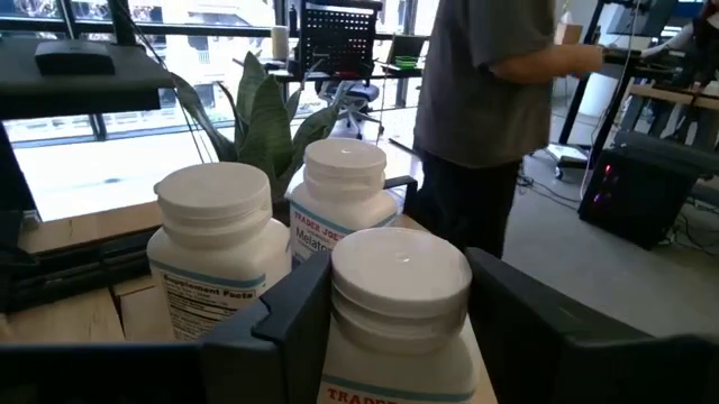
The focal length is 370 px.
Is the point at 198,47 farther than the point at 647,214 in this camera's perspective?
Yes

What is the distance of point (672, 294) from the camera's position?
70.15 inches

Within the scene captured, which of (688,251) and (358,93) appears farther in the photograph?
(358,93)

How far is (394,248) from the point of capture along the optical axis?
0.10 m

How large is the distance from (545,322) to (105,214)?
597 mm

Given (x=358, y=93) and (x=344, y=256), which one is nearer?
(x=344, y=256)

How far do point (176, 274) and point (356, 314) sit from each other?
7.8 centimetres

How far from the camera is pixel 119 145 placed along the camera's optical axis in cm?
301.1

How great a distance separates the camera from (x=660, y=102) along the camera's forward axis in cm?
240.6

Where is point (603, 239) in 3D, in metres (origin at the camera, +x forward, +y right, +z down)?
(2.207, 1.440, 0.221)

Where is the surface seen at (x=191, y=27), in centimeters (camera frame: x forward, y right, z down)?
(304.8, -148.6, -148.5)

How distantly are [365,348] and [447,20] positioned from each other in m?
0.90

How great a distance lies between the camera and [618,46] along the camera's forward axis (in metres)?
2.80

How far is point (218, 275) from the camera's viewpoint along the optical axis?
12.7cm

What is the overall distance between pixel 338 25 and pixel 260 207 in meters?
2.29

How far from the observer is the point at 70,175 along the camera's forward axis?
8.190 ft

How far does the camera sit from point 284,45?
8.586 feet

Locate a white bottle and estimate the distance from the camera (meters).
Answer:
(401, 309), 0.084 meters
